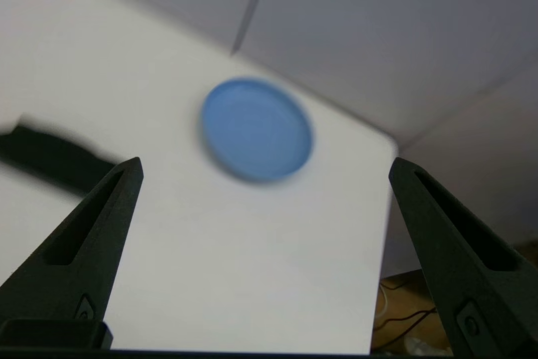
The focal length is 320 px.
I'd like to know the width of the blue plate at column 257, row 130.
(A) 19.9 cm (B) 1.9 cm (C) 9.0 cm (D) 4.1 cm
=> (A) 19.9 cm
